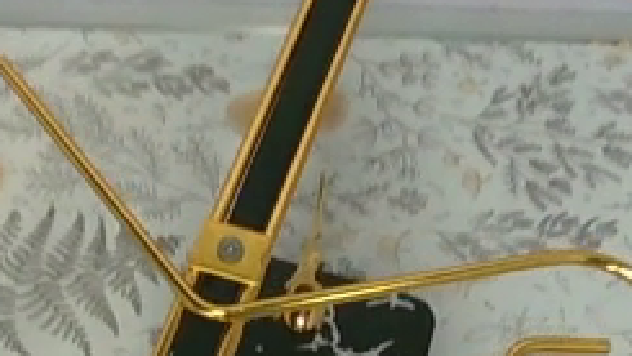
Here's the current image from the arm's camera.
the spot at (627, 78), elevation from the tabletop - 0 inches
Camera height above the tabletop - 21 inches
